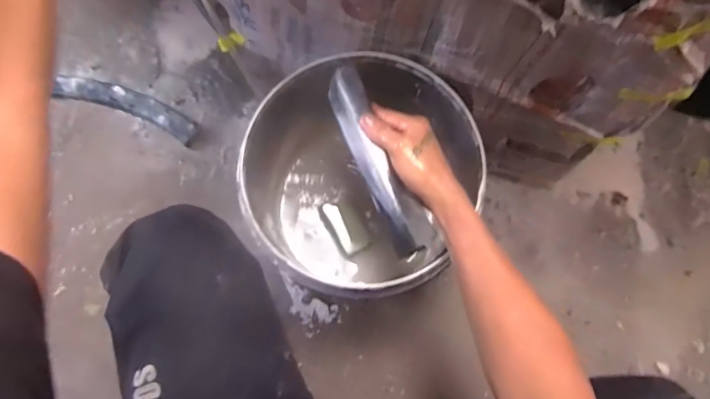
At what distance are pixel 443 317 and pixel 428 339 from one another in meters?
0.049

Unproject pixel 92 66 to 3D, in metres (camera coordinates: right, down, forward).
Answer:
(-0.529, -0.268, 0.973)

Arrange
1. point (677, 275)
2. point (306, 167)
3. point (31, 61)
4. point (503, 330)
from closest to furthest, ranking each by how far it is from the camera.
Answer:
point (31, 61) → point (503, 330) → point (306, 167) → point (677, 275)

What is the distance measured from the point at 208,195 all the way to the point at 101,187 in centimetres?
20.6

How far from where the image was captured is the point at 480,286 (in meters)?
0.476

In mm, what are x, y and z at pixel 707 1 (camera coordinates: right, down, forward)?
(316, -178, 434)

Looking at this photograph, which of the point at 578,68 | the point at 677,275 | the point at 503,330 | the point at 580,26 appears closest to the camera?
the point at 503,330

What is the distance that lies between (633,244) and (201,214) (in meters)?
0.803

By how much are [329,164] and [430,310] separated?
32.7cm

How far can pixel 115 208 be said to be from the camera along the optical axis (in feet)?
3.048

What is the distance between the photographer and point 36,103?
0.974ft

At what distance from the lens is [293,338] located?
2.885 ft

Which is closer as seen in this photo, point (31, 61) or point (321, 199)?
point (31, 61)

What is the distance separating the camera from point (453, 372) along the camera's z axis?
86.0cm

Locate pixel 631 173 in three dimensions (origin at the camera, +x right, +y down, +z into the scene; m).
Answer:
(0.549, -0.052, 0.958)

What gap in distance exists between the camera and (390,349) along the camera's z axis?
0.892 meters

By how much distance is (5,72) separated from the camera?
277mm

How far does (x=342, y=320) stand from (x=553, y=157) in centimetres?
46.9

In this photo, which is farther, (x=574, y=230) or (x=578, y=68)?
(x=574, y=230)

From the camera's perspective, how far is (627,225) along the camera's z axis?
952 mm

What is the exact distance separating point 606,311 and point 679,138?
0.388 meters

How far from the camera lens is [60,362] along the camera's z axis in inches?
33.54

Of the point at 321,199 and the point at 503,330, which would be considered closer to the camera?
the point at 503,330
